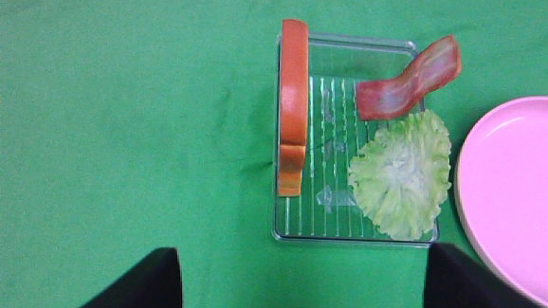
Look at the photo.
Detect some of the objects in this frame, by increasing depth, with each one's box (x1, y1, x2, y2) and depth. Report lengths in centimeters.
orange sausage: [278, 19, 308, 196], 30.8 cm
green lettuce leaf: [348, 110, 451, 241], 42.4 cm

